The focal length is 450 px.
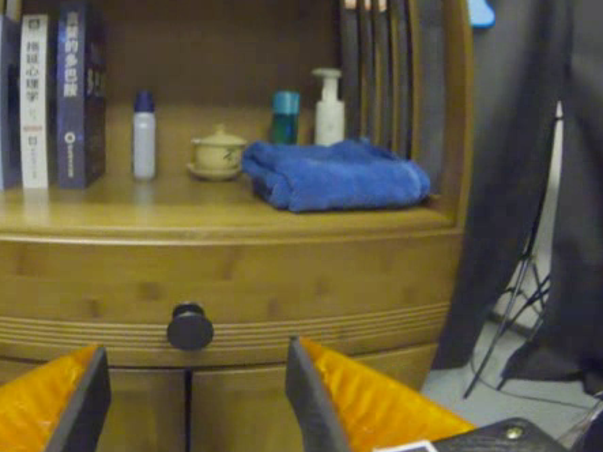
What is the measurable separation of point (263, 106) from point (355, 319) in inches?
17.38

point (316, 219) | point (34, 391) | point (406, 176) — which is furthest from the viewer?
point (406, 176)

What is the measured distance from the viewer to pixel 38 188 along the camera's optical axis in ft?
1.577

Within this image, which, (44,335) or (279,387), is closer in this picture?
(44,335)

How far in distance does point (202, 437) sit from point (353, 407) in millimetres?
399

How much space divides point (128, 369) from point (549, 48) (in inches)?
46.87

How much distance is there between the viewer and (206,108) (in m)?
0.676

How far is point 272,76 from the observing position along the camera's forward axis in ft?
2.272

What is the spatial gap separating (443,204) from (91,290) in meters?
0.358

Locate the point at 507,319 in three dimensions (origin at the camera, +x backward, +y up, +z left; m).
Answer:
(-1.412, -0.380, -0.729)

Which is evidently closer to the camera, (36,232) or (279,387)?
(36,232)

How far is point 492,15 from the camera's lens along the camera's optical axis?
33.74 inches

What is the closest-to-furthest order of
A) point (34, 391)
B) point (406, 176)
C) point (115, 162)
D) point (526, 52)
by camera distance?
point (34, 391) < point (406, 176) < point (115, 162) < point (526, 52)

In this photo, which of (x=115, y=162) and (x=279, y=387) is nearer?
(x=279, y=387)

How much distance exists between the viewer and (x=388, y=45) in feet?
1.773

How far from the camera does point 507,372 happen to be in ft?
4.114

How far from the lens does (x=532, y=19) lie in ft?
2.851

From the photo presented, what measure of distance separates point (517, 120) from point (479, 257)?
404 millimetres

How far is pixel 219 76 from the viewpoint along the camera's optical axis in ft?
2.188

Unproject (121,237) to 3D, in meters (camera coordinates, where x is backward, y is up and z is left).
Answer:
(-0.347, -0.013, 0.147)

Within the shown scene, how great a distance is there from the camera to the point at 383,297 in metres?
0.429

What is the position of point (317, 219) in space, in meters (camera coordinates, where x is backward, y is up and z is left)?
(-0.427, 0.006, -0.016)

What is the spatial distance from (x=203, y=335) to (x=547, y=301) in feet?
3.849
